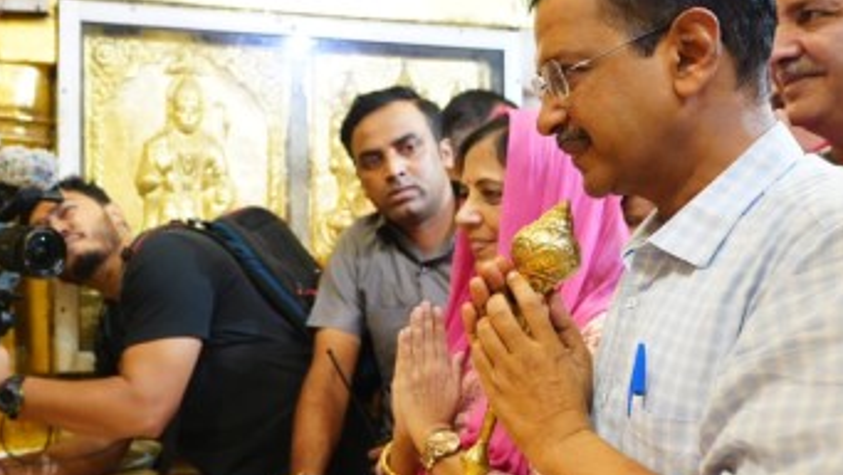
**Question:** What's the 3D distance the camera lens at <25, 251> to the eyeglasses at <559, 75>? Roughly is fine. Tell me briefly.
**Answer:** Roughly 1.1 meters.

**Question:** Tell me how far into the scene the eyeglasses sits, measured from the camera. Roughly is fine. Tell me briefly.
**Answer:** It's roughly 1.5 meters from the lens.

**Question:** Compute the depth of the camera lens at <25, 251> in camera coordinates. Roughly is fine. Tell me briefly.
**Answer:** Approximately 2.3 meters.

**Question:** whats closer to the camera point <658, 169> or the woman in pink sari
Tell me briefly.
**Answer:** Point <658, 169> sits closer.

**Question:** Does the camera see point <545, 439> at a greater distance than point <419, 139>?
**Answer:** No.

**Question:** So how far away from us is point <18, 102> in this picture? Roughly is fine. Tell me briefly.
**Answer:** Around 3.0 meters.

